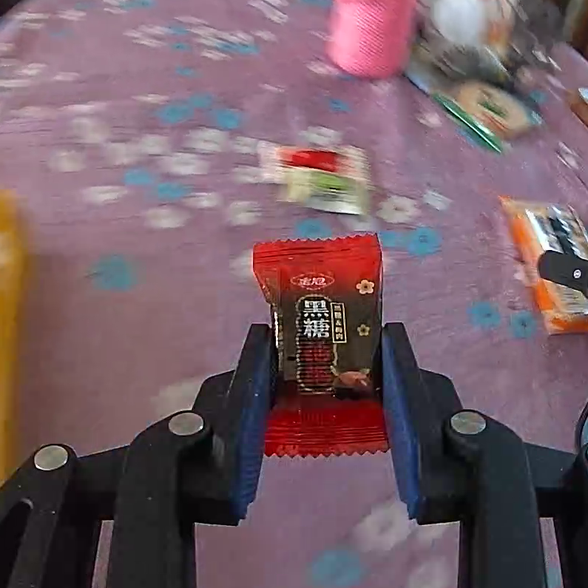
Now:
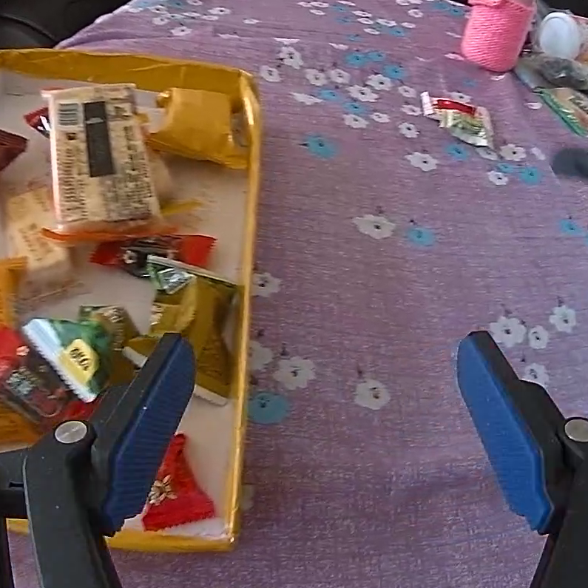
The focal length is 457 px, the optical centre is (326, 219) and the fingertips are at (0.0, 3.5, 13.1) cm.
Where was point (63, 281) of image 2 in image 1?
out of view
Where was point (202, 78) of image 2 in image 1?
out of view
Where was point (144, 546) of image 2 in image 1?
out of view
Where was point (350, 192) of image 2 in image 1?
[150, 348]
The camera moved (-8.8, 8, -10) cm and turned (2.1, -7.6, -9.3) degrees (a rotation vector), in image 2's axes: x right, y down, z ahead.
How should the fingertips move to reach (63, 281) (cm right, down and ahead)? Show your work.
Same point in image 1: out of view, so can't triangulate
Depth by eye ≈ 20.9 cm
Right of the camera ≈ -13.7 cm
Down from the camera ≈ 3.2 cm
Offset = (right, down, depth) - fingertips = (-13.7, 3.2, 20.9) - (0.0, 3.5, 13.1) = (-13.7, -0.3, 7.8) cm
Between the fingers? no
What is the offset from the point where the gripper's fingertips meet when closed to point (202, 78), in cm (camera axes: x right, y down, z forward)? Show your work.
Same point in image 1: out of view, so can't triangulate
Depth by eye ≈ 33.6 cm
Right of the camera ≈ -9.7 cm
Down from the camera ≈ -11.0 cm
Offset = (right, down, depth) - fingertips = (-9.7, -11.0, 33.6) - (0.0, 3.5, 13.1) = (-9.7, -14.5, 20.5) cm
Between the fingers? no
